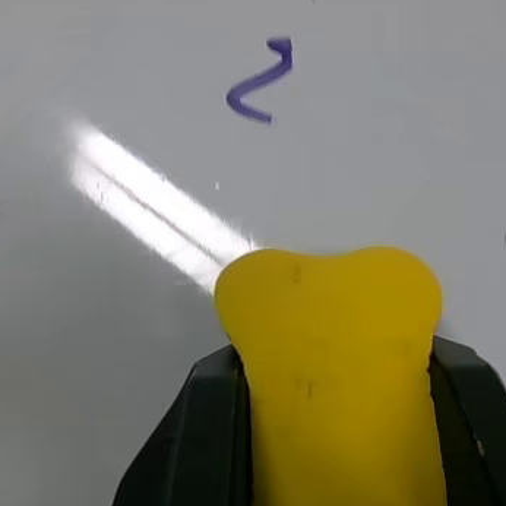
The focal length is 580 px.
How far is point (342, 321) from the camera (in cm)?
8.8
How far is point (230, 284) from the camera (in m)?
0.092
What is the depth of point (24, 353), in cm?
11.2
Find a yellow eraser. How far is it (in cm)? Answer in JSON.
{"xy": [340, 397], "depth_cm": 8.2}
